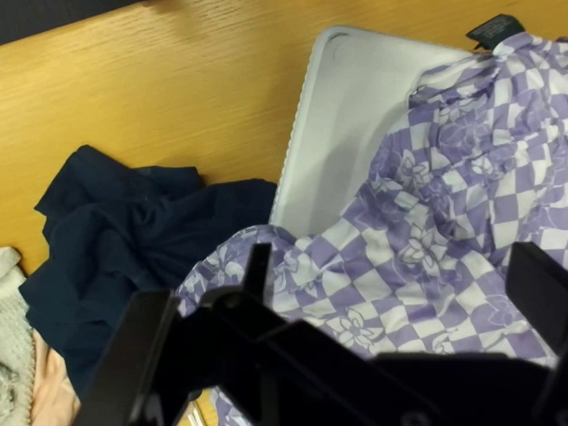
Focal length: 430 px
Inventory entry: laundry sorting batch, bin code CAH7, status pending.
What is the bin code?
The bin code is CAH7.

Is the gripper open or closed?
The gripper looks open, with its black parts spread apart at the bottom and right of the view.

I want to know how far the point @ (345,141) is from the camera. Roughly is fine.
11 inches

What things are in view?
A purple and white checked cloth, a dark navy cloth, a pale grey tray-like object, some cream and peach fabric, and a black gripper are on or above a wooden surface.

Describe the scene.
A purple and white checked cloth with a flower print is draped over a pale grey tray-like object on a wooden surface. A crumpled dark navy cloth lies to its left, with cream and peach fabric at the left edge. Black gripper parts cover much of the bottom of the view.

